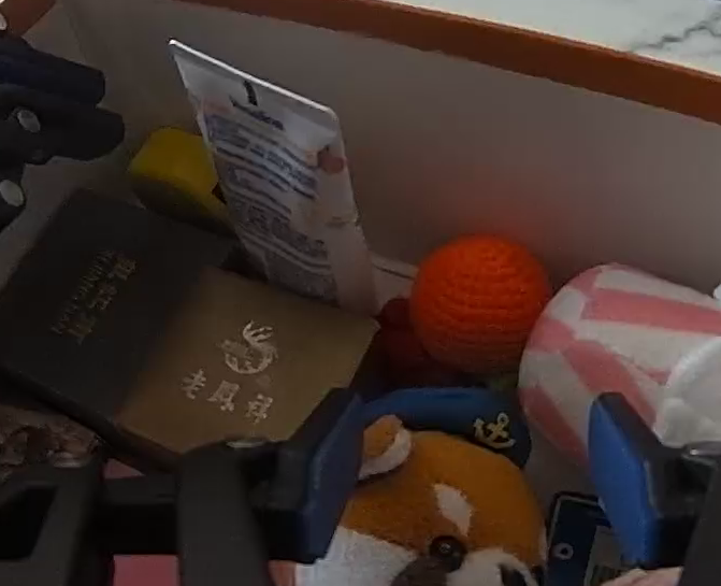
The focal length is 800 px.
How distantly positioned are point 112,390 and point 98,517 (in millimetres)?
158

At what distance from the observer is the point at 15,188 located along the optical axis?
0.179 metres

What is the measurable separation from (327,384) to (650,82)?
116 mm

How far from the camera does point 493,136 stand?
209mm

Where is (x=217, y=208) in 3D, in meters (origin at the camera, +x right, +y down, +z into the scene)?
(-0.048, -0.028, 0.267)

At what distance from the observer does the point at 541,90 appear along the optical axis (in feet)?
0.622

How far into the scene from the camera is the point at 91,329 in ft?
0.827

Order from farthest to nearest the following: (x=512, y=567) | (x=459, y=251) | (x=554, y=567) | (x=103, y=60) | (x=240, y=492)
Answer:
1. (x=103, y=60)
2. (x=459, y=251)
3. (x=554, y=567)
4. (x=512, y=567)
5. (x=240, y=492)

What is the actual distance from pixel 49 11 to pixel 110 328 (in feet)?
0.353

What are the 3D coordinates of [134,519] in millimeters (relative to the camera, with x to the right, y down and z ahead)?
(-27, 27, 91)

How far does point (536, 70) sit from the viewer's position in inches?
7.31

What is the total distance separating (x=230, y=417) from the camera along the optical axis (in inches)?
8.61

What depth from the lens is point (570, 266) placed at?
239 millimetres

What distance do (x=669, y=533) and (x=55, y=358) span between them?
208mm

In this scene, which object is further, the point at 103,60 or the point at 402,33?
the point at 103,60

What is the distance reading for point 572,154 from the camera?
0.658ft

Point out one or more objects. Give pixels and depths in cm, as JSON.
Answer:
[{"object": "blue cap", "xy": [453, 413], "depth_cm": 20.1}, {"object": "Vaseline tube", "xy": [276, 182], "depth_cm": 21.3}, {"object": "tan box", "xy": [244, 366], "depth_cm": 22.7}, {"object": "black box", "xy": [84, 289], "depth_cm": 26.2}, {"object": "orange knitted ball", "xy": [480, 296], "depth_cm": 22.8}, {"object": "pink-striped white plush", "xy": [707, 366], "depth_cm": 17.1}]

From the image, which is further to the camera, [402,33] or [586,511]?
[586,511]
